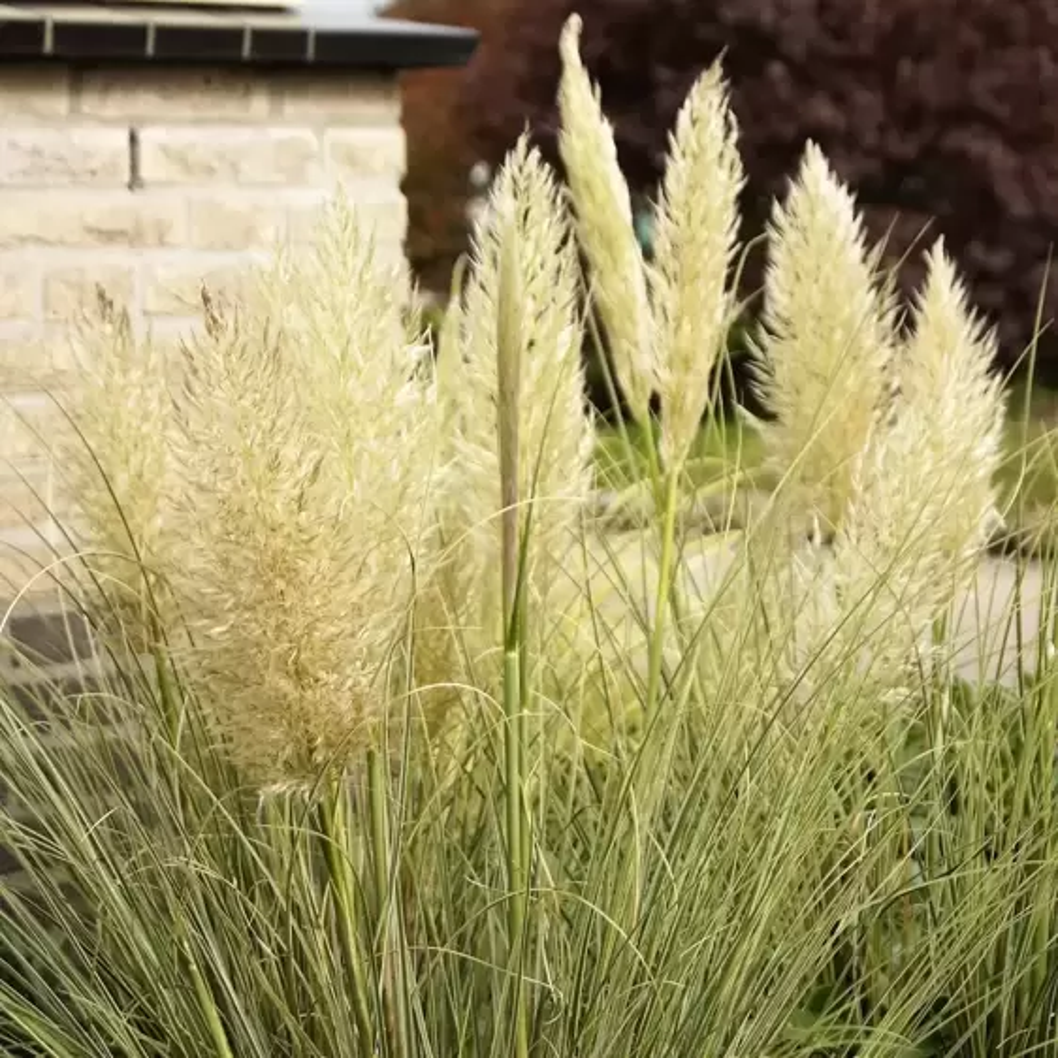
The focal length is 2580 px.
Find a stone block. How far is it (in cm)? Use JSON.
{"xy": [172, 95], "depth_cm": 290.9}
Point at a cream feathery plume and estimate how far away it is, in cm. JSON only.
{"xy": [927, 471], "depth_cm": 193.2}
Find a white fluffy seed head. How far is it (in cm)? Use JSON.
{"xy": [605, 226], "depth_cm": 208.6}
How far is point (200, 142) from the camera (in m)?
2.93
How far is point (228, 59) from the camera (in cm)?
290.9
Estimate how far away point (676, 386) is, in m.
2.08
